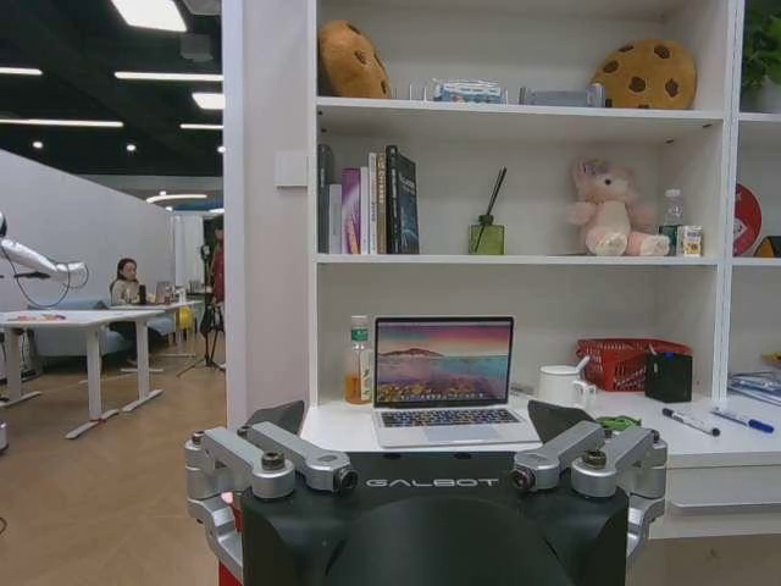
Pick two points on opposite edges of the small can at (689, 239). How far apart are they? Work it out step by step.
Real span: about 7.5 cm
Edges: (689, 226), (689, 256)
Apparent span = 256 - 226 = 30 px
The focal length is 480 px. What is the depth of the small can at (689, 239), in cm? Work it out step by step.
Depth = focal length * real span / apparent span = 480 * 7.5 / 30 = 120.0 cm
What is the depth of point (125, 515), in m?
2.07
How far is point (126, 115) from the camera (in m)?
4.18
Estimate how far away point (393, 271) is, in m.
1.31
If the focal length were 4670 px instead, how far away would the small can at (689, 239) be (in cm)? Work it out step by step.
Depth = focal length * real span / apparent span = 4670 * 7.5 / 30 = 1167.5 cm
